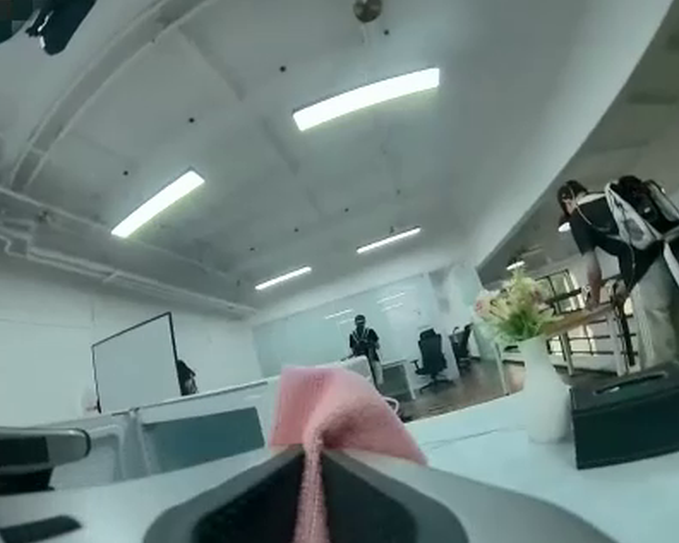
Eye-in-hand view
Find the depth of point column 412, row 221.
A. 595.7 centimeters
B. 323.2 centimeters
A
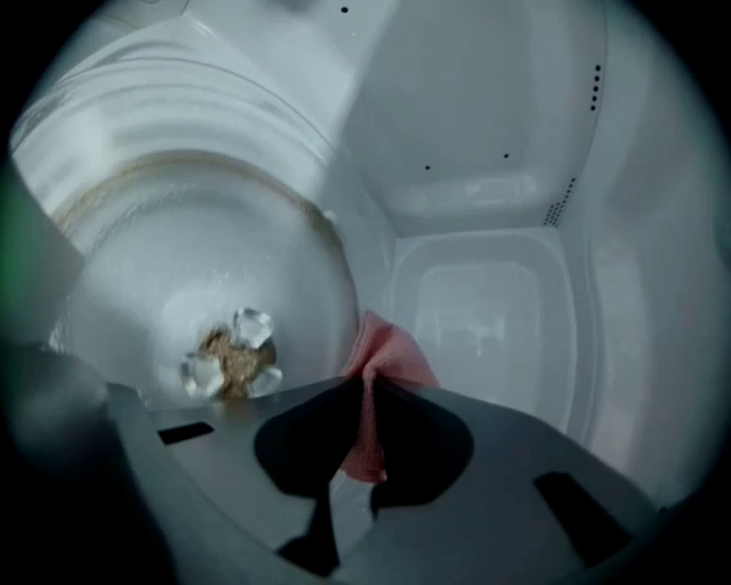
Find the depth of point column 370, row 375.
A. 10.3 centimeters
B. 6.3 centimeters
A
